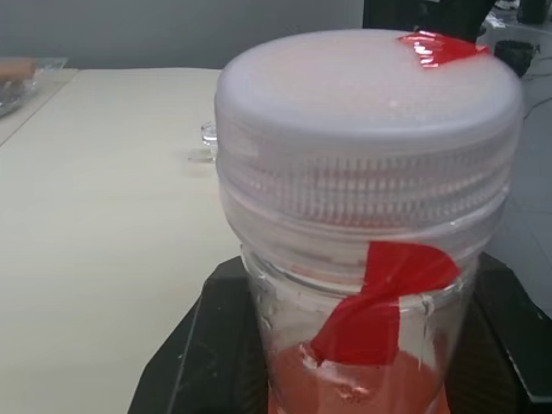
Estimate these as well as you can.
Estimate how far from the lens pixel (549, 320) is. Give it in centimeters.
6 cm

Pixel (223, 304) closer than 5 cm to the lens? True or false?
False

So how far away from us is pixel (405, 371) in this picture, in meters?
0.07 m

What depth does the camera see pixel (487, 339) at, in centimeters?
6 cm

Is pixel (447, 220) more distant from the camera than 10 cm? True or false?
False

